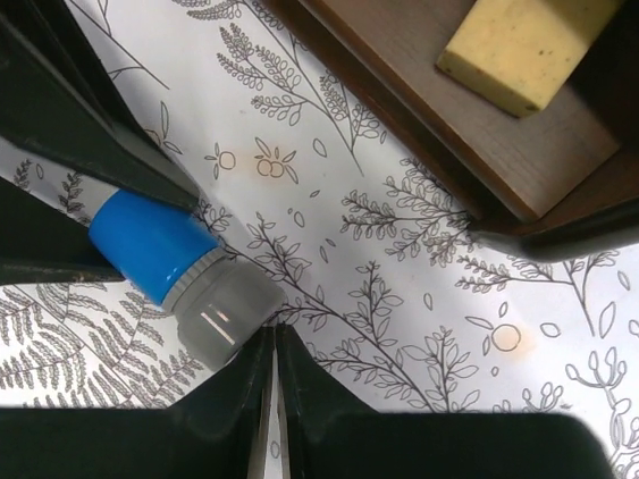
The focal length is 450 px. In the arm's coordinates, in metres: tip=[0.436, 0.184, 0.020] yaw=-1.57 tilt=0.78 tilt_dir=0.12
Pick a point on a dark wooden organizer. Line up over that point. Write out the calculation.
Dark wooden organizer: at (544, 170)
Going straight down, the gripper lands at: (272, 334)
Offset right in the image ≈ 0.065 m
Offset up in the image ≈ 0.048 m
Image right, in the arm's axes = (cos(yaw), sin(yaw)) = (cos(-1.57), sin(-1.57)) = (0.001, -1.000)
Image up, in the arm's axes = (-sin(yaw), cos(yaw)) = (1.000, 0.001)
Move = offset right × image right + offset up × image up = 0.065 × (0.001, -1.000) + 0.048 × (1.000, 0.001) = (0.048, -0.065) m
Goal = tip + move = (0.436, 0.184) + (0.048, -0.065) = (0.484, 0.119) m
Length of the move = √(0.048² + (-0.065)²) = 0.081 m
Already lined up (within 0.02 m)? 0.081 ≥ 0.02, so no
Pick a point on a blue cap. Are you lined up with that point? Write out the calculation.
Blue cap: at (151, 238)
Going straight down, the gripper lands at: (272, 334)
Offset right in the image ≈ -0.031 m
Offset up in the image ≈ 0.033 m
Image right, in the arm's axes = (cos(yaw), sin(yaw)) = (cos(-1.57), sin(-1.57)) = (0.001, -1.000)
Image up, in the arm's axes = (-sin(yaw), cos(yaw)) = (1.000, 0.001)
Move = offset right × image right + offset up × image up = -0.031 × (0.001, -1.000) + 0.033 × (1.000, 0.001) = (0.033, 0.031) m
Goal = tip + move = (0.436, 0.184) + (0.033, 0.031) = (0.469, 0.215) m
Length of the move = √(0.033² + 0.031²) = 0.045 m
Lined up (within 0.02 m)? 0.045 ≥ 0.02, so no
